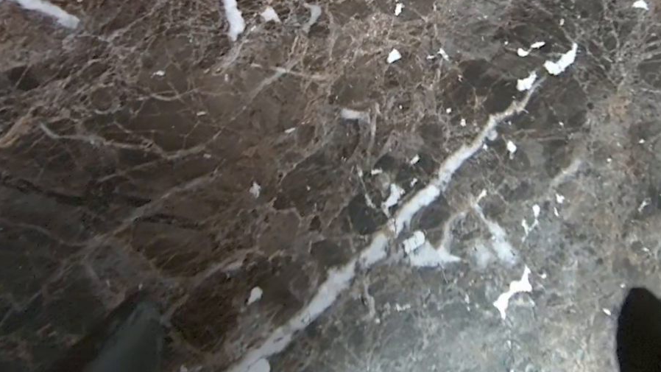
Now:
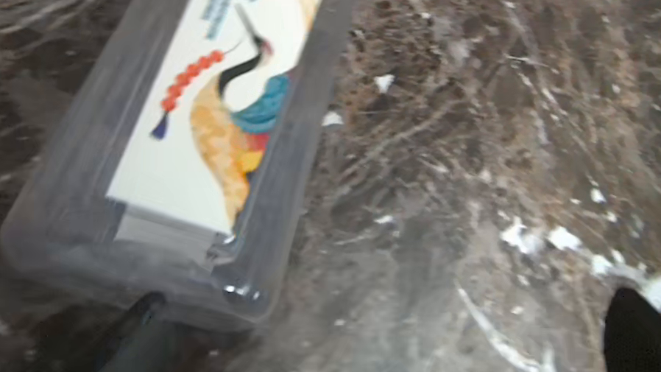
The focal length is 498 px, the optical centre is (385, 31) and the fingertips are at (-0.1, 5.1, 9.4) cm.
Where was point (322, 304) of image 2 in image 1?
[630, 124]
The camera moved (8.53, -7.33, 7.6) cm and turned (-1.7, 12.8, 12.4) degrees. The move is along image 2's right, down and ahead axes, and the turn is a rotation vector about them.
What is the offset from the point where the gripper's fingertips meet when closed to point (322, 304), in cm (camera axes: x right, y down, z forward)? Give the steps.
Match in image 1: (630, 124)
Lens distortion: small
With the camera's turn undone = (630, 124) rotated by (1.7, -12.8, -12.4) degrees = (515, 63)
Parallax in y = 63 − 304 = -241 px
Pixels from centre = 63 − 31 = 32 px
Depth = (focal length × move down − pixels from centre × move ahead) / parallax = (498 × (-7.33) − 32 × 7.6) / (-241) = (-3650.34 − 243.2) / (-241) = -3893.54 / (-241) = 16.2 cm
Right of the camera ≈ -2.0 cm
Down from the camera ≈ 8.4 cm
From the fingertips = (right, down, depth) − fingertips = (-2.0, 8.4, 16.2) − (-0.1, 5.1, 9.4) = (-1.9, 3.3, 6.8) cm
Between the fingers? no
